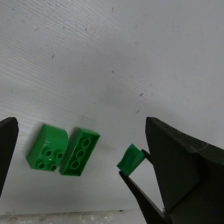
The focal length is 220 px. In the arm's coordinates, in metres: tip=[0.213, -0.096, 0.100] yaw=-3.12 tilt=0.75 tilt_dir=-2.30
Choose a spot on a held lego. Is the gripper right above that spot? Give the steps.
Held lego: pixel (130, 159)
Where the gripper would land: (34, 87)
Offset right in the picture ~ 0.083 m
Offset up in the picture ~ -0.086 m
Picture right, in the arm's axes = (cos(yaw), sin(yaw)) = (cos(-3.12), sin(-3.12)) = (-1.000, -0.022)
Picture up, in the arm's axes = (-sin(yaw), cos(yaw)) = (0.022, -1.000)
Move = offset right * picture right + offset up * picture up = 0.083 * (-1.000, -0.022) + (-0.086) * (0.022, -1.000) = (-0.085, 0.084) m
New position = tip + move = (0.213, -0.096) + (-0.085, 0.084) = (0.128, -0.012) m
Length of the move = sqrt((-0.085)**2 + 0.084**2) = 0.120 m
Lined up (within 0.02 m)? 0.120 >= 0.02, so no
